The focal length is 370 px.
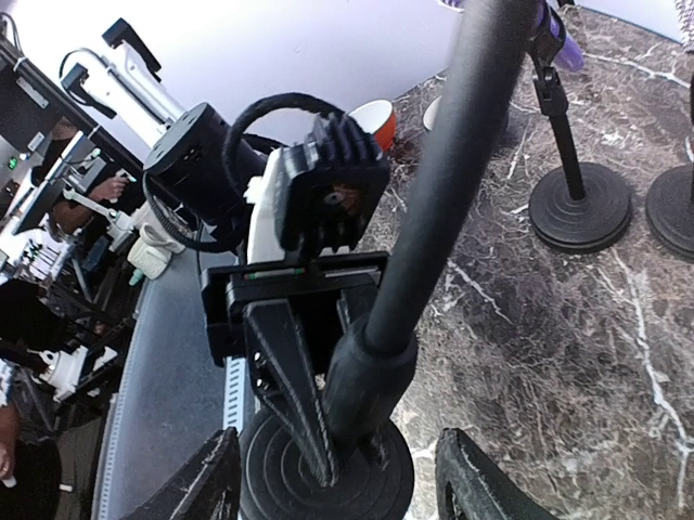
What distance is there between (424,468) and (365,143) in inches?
10.79

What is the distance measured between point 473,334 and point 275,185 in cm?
25.4

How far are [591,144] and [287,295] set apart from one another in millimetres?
400

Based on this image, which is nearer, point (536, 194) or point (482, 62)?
point (482, 62)

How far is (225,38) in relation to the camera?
0.616m

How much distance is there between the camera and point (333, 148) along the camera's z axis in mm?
111

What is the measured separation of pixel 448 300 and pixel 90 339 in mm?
3399

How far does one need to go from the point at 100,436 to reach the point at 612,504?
2.824 feet

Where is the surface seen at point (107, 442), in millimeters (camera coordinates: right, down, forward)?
(-464, 368, 593)

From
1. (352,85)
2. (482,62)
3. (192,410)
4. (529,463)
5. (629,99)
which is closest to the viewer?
(482,62)

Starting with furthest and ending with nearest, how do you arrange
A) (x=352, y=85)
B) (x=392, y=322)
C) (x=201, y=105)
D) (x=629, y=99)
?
(x=352, y=85), (x=629, y=99), (x=201, y=105), (x=392, y=322)

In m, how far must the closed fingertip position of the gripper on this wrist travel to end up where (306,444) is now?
0.047

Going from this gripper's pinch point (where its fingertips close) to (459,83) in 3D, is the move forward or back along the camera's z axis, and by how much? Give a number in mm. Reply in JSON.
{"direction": "back", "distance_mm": 41}

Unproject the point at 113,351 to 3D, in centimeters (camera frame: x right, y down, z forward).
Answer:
(-56.5, 22.9, 80.6)

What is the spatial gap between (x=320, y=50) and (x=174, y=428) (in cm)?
72.8

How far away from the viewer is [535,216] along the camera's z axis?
1.102ft

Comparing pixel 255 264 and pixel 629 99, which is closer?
pixel 255 264

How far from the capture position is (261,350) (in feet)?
0.489

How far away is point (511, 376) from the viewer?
0.279 metres

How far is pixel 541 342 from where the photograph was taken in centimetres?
27.9

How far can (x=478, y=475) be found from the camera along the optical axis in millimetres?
67

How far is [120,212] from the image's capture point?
128.8cm

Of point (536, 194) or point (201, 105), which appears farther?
point (536, 194)

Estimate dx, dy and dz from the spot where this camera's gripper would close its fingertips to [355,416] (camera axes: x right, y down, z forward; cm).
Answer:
(0.5, -0.3, 1.6)

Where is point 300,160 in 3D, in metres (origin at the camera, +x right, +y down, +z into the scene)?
(-0.011, -0.031, 0.112)

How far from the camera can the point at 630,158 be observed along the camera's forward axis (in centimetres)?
30.6

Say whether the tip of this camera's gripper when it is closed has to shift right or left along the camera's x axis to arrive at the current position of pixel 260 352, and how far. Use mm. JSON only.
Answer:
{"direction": "left", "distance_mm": 32}
